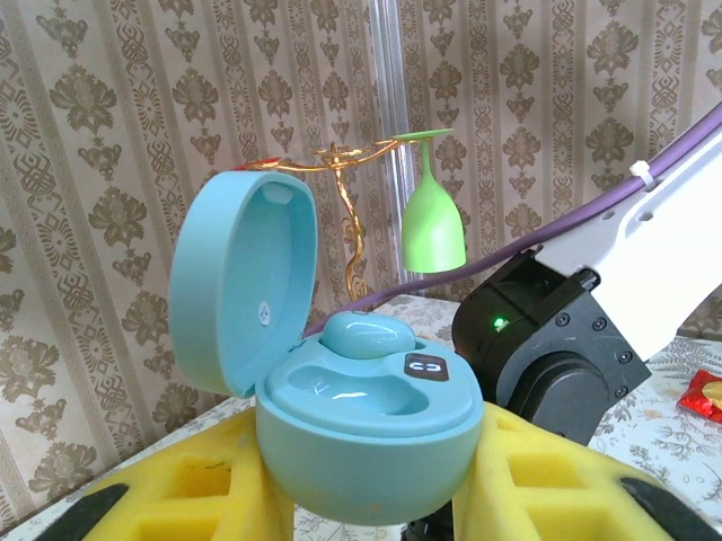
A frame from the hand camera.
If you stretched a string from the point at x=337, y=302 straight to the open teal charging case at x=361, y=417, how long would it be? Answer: 79.8 cm
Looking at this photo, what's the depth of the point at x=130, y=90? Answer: 53.3 cm
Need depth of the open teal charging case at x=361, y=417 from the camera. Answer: 6.2 cm
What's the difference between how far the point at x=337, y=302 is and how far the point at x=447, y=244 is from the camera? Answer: 31.6 cm
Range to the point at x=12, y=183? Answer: 45.5 cm
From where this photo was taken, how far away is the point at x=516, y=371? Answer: 19.0 cm
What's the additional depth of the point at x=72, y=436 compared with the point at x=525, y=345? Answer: 32.9 cm
